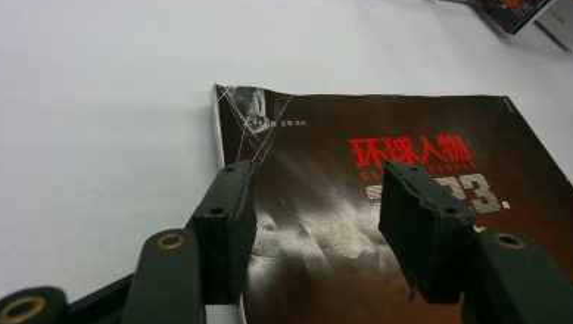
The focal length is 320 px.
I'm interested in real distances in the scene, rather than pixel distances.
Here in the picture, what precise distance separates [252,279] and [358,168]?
0.074 meters

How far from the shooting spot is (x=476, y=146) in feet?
0.624

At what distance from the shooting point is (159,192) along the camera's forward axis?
133mm

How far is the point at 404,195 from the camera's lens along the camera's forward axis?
8.5cm

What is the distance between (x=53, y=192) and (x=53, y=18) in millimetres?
101

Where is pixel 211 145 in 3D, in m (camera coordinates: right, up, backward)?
(-0.035, 0.008, -0.151)

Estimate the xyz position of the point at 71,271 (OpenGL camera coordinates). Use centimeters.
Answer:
(-7.4, -3.8, -11.1)

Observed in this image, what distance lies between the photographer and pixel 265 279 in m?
0.121

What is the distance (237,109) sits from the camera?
152 mm

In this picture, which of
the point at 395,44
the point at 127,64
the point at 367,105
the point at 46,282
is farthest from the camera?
the point at 395,44

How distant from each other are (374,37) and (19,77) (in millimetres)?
213

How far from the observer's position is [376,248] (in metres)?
0.140

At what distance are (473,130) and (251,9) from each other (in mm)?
164

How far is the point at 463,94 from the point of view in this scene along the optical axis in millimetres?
224

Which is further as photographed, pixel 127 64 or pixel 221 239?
pixel 127 64

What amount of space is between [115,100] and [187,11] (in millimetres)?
82

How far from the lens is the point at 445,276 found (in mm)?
71

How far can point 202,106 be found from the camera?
16.1 centimetres

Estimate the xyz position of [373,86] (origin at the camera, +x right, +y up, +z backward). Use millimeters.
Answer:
(56, 49, -204)

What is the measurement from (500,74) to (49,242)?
307 mm

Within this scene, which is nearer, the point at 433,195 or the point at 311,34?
the point at 433,195

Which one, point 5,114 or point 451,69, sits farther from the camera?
point 451,69

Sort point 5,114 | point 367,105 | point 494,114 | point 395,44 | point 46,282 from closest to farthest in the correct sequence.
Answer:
point 46,282 < point 5,114 < point 367,105 < point 494,114 < point 395,44
